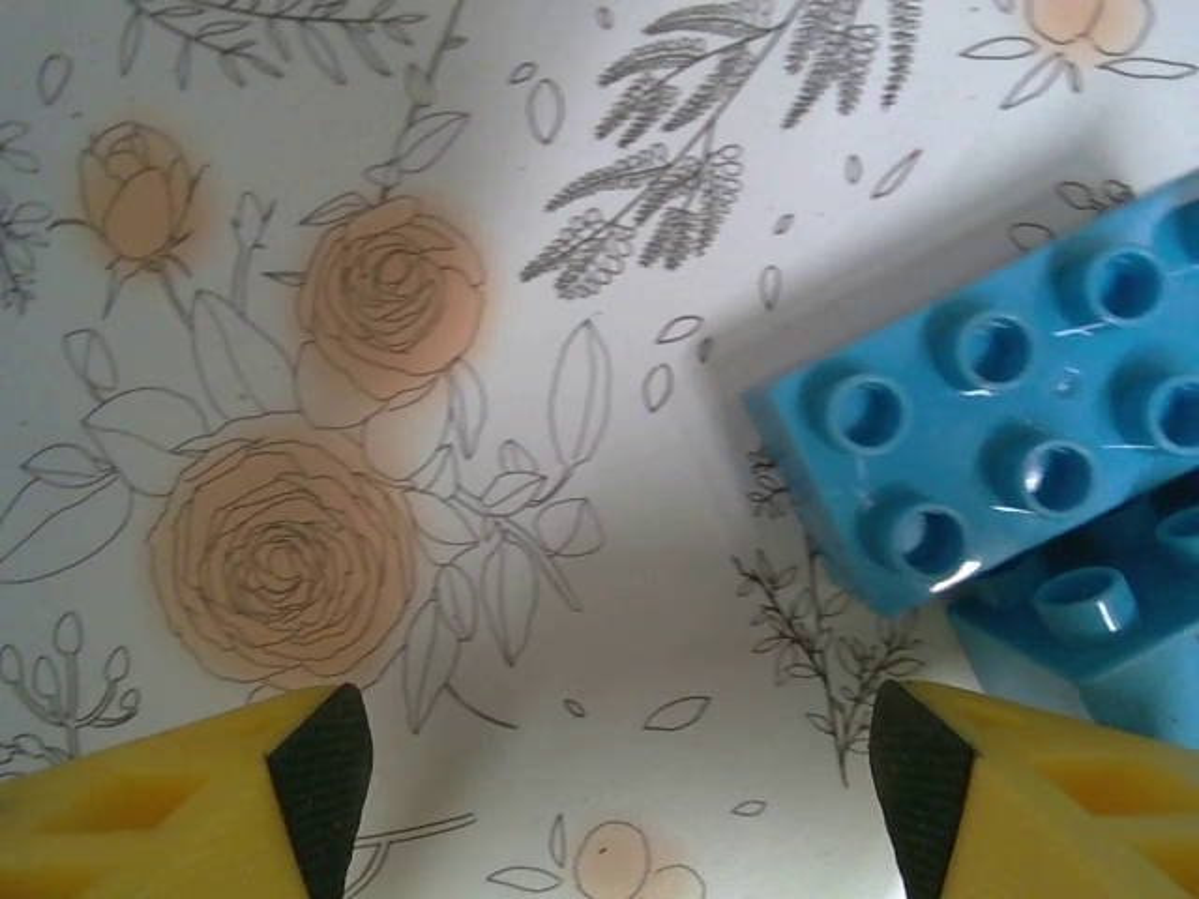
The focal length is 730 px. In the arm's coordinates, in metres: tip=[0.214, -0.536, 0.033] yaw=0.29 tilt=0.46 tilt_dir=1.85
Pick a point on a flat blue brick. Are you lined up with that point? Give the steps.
Flat blue brick: pixel (993, 431)
Going straight down, the gripper lands at: (618, 689)
Offset right in the picture ≈ 0.044 m
Offset up in the picture ≈ 0.036 m
Picture right, in the arm's axes = (cos(yaw), sin(yaw)) = (cos(0.29), sin(0.29)) = (0.958, 0.286)
Picture up, in the arm's axes = (-sin(yaw), cos(yaw)) = (-0.286, 0.958)
Move = offset right × picture right + offset up × picture up = 0.044 × (0.958, 0.286) + 0.036 × (-0.286, 0.958) = (0.032, 0.047) m
Target = tip + move = (0.214, -0.536) + (0.032, 0.047) = (0.246, -0.489) m
Distance to move = √(0.032² + 0.047²) = 0.057 m
Lined up (within 0.02 m)? 0.057 ≥ 0.02, so no
